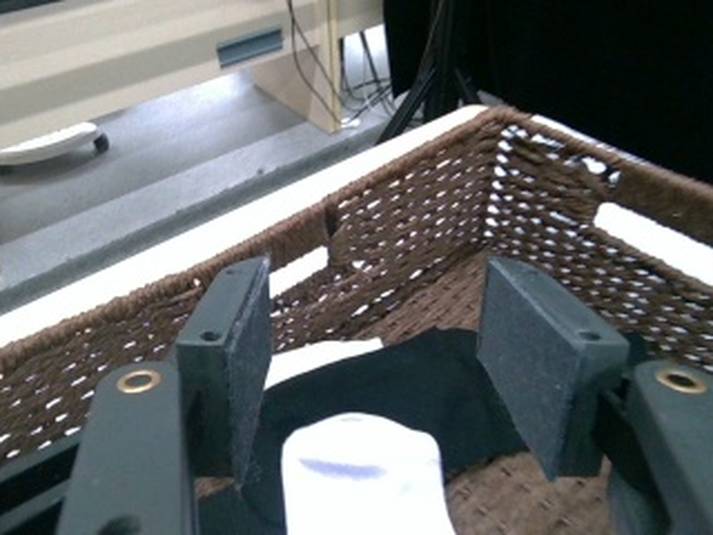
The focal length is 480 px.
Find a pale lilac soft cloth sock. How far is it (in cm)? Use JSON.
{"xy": [362, 478], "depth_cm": 24.3}
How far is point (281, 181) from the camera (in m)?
1.600
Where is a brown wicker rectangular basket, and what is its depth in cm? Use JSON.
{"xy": [497, 192], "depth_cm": 35.7}
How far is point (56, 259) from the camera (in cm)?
138.7
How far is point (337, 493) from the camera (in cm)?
24.1
